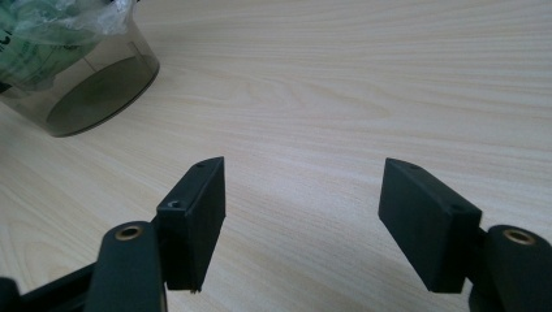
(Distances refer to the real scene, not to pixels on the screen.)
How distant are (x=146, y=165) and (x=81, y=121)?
0.116 meters

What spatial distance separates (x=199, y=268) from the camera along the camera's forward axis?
7.2cm

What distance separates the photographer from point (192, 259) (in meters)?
0.068

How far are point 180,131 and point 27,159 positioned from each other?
0.178 meters

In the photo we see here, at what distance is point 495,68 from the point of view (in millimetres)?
164

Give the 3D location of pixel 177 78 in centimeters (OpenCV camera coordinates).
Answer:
(-9.9, -7.9, 28.7)

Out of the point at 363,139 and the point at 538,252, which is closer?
the point at 538,252

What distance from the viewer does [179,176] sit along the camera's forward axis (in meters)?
0.190

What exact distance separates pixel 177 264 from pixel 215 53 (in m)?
0.267

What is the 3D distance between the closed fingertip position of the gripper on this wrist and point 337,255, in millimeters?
43

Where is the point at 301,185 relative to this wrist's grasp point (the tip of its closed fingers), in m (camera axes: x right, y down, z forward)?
(0.005, 0.009, 0.041)

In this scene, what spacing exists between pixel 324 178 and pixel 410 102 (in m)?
0.072

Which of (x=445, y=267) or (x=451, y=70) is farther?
(x=451, y=70)

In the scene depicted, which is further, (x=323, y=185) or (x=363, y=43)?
(x=363, y=43)

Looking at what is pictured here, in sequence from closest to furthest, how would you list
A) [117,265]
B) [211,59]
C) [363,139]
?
[117,265], [363,139], [211,59]

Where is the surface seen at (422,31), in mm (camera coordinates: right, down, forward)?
(109, -92, 209)

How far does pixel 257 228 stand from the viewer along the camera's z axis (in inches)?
5.70

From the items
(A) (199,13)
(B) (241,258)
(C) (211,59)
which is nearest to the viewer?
(B) (241,258)

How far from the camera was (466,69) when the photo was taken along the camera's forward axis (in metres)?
0.170

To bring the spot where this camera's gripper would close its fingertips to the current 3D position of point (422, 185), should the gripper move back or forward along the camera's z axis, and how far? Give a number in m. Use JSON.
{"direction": "back", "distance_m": 0.036}

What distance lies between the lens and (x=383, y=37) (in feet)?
0.722

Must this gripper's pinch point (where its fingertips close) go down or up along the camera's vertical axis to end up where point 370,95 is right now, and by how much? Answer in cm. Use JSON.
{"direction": "up", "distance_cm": 4.5}

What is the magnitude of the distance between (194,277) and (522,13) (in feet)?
0.826

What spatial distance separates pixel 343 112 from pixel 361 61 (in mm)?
55

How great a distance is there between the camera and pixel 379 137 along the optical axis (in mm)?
158

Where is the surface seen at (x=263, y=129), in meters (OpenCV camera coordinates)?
(-0.008, -0.018, 0.193)

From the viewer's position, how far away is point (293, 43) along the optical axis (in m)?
0.258
